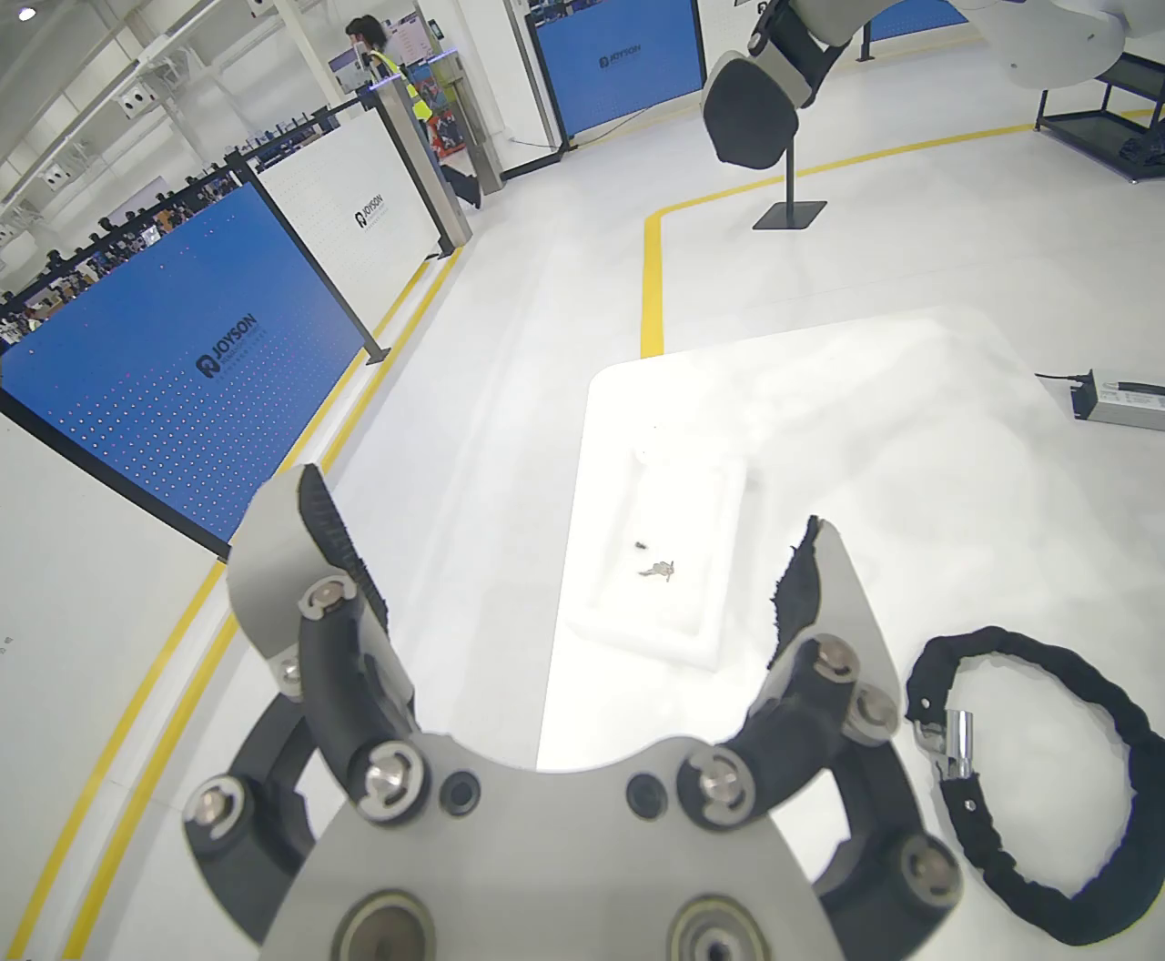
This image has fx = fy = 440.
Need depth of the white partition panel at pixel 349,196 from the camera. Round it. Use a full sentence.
From the lens, the white partition panel at pixel 349,196 is about 267 cm away.
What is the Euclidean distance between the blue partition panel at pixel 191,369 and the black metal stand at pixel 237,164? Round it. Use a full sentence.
Measured point to point, the blue partition panel at pixel 191,369 and the black metal stand at pixel 237,164 are 108 cm apart.
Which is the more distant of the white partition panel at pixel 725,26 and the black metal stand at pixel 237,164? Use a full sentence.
Between the white partition panel at pixel 725,26 and the black metal stand at pixel 237,164, the greater distance from the camera belongs to the white partition panel.
